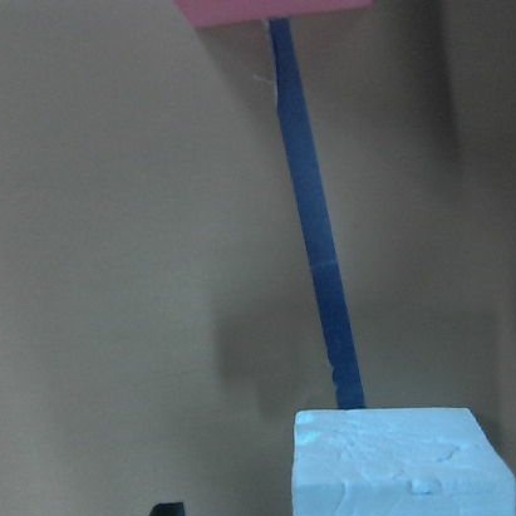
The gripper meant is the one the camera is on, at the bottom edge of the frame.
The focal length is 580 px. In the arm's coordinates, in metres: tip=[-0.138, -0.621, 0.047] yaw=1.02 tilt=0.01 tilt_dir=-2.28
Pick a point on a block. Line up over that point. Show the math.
Block: at (399, 501)
Going straight down, the gripper lands at: (359, 512)
Error right in the image ≈ 0.009 m
Error up in the image ≈ 0.008 m
Image right, in the arm's axes = (cos(yaw), sin(yaw)) = (cos(1.02), sin(1.02)) = (0.523, 0.852)
Image up, in the arm's axes = (-sin(yaw), cos(yaw)) = (-0.852, 0.523)
Move = error right · image right + error up · image up = 0.009 · (0.523, 0.852) + 0.008 · (-0.852, 0.523) = (-0.002, 0.012) m
Target = tip + move = (-0.138, -0.621) + (-0.002, 0.012) = (-0.140, -0.609) m
Length of the move = √((-0.002)² + 0.012²) = 0.012 m
Lined up to begin with (within 0.02 m)? 0.012 < 0.02, so yes
